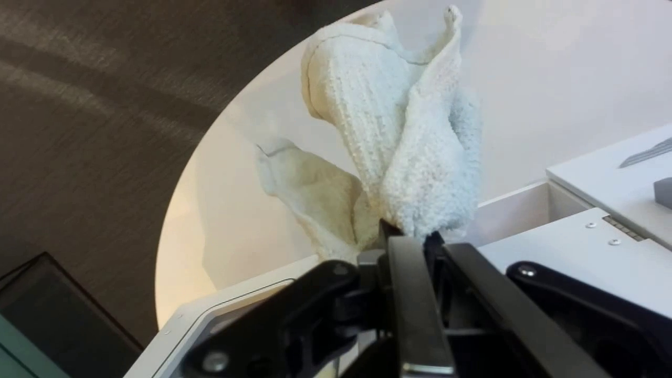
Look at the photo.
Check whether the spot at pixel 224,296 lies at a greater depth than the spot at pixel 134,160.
no
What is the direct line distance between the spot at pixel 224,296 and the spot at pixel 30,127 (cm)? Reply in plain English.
114.6 centimetres or so.
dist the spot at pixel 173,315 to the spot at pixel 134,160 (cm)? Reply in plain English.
Somewhere around 89.8 centimetres.
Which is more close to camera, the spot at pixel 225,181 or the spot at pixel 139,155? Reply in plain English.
The spot at pixel 225,181 is the nearer one.
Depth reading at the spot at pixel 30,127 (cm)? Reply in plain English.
The depth is 121.9 centimetres.
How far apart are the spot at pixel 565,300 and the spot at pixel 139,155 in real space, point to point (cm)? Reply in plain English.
Just about 132.9 centimetres.
